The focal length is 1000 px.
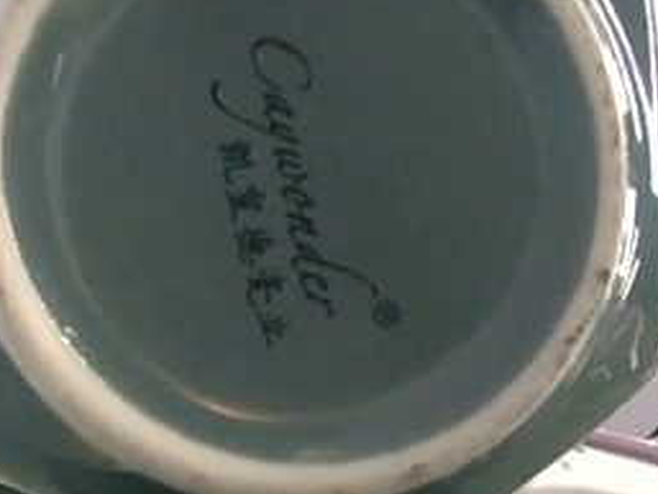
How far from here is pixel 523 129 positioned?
70 millimetres

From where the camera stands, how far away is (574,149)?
6.9cm

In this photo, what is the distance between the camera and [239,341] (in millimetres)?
71

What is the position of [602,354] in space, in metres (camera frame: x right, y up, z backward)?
(0.019, -0.008, -0.071)

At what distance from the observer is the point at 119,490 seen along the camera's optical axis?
2.80 inches

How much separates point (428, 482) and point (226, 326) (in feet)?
0.059

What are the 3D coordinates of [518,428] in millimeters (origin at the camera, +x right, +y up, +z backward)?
(13, -13, -70)

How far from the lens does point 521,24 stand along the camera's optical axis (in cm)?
6.9

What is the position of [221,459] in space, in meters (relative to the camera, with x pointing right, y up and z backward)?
(-0.007, -0.015, -0.068)

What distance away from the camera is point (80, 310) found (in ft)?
0.228

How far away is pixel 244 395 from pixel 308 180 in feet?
0.052

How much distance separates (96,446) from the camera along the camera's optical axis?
0.068m

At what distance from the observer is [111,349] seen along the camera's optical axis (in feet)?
0.229

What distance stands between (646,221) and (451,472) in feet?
0.071

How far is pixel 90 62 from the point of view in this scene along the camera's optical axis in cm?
6.9

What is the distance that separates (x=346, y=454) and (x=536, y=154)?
2.4 centimetres
